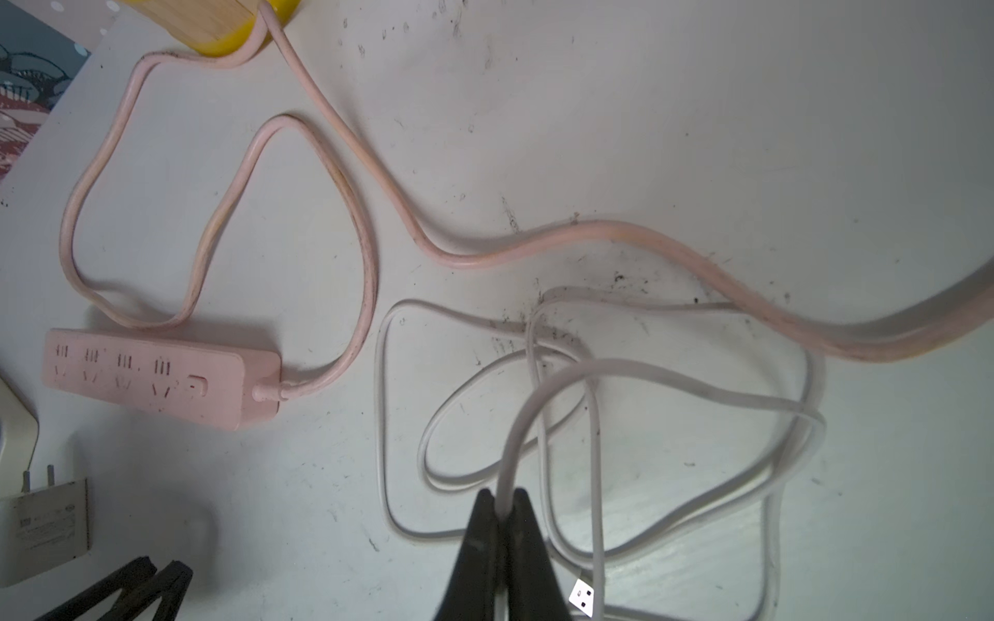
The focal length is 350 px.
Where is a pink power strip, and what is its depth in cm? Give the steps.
Location: (177, 378)
Endpoints: (157, 411), (165, 339)
Size in the image = √((165 − 157)² + (411 − 339)²) = 72 px
Physical size ≈ 4.5 cm
Depth = focal length × physical size ÷ size in the image = 350 × 4.5 ÷ 72 = 21.9 cm
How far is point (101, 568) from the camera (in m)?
0.290
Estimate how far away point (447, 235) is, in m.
0.195
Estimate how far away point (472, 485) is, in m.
0.184
